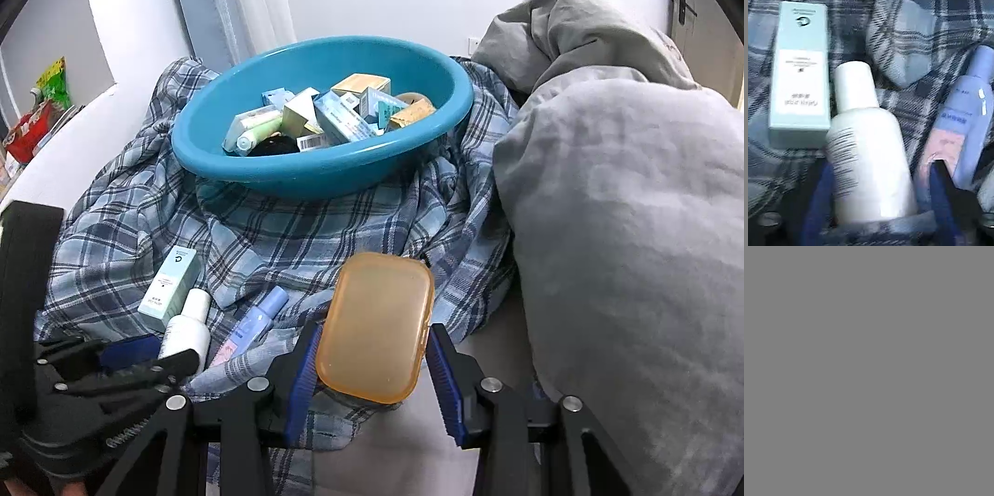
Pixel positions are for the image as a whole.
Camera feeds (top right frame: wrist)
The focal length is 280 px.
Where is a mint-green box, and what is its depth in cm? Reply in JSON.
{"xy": [801, 70], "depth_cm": 13.2}
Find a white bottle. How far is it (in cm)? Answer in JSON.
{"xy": [861, 115], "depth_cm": 12.7}
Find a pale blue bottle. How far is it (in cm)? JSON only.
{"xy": [966, 115], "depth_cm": 14.4}
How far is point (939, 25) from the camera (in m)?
0.169
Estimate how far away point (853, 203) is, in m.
0.109
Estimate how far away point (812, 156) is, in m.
0.131
